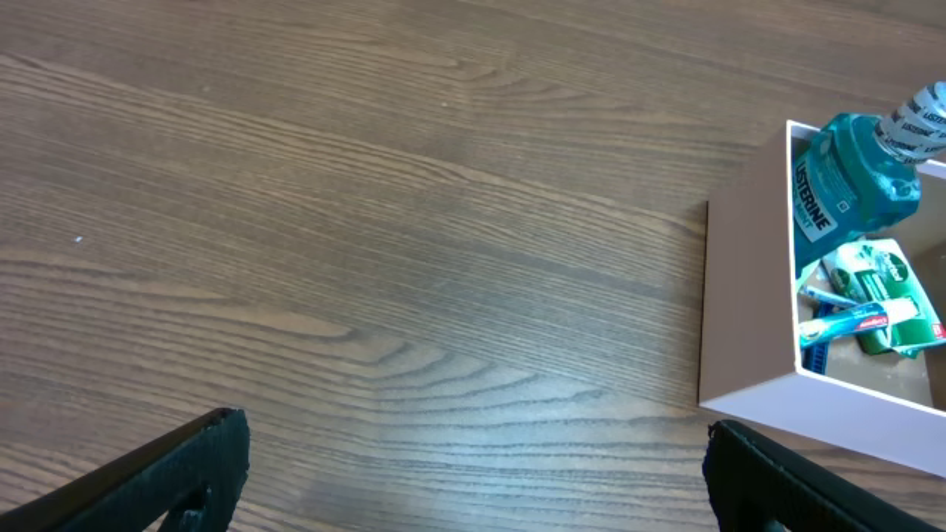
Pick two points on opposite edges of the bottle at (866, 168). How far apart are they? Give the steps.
Actual size ≈ 7.6 cm
Endpoints: (838, 115), (895, 224)
Size in the image = √((895 − 838)² + (224 − 115)²) = 123 px
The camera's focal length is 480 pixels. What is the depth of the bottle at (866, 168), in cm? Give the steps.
Depth = focal length × actual size / size in the image = 480 × 7.6 / 123 = 29.7 cm
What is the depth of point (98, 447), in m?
0.29
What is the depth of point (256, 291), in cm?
34.2
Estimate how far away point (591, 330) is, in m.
0.36
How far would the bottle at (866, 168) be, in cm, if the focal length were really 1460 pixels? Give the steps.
Depth = focal length × actual size / size in the image = 1460 × 7.6 / 123 = 90.2 cm
